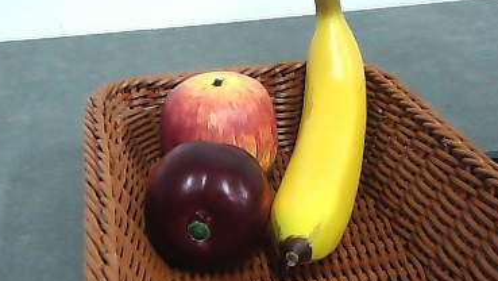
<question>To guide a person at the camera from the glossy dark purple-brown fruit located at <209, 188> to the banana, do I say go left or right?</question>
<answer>right</answer>
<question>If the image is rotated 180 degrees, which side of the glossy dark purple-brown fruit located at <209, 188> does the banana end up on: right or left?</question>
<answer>left</answer>
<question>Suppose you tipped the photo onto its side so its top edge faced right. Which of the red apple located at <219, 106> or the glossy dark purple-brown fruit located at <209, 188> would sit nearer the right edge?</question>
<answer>the red apple</answer>
